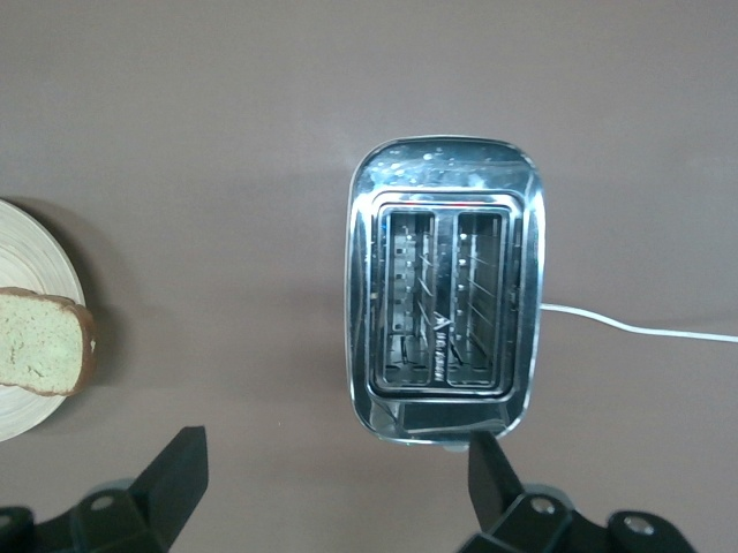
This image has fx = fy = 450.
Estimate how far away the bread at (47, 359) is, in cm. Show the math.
Actual span ~ 11.8 cm
Edge pixels: (47, 295), (47, 395)
Span in pixels = 395 - 295 = 100 px
Depth = focal length * actual span / span in pixels = 450 * 11.8 / 100 = 53.1 cm
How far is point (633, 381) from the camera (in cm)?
54.1
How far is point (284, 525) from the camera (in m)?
0.578
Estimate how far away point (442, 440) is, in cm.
36.7
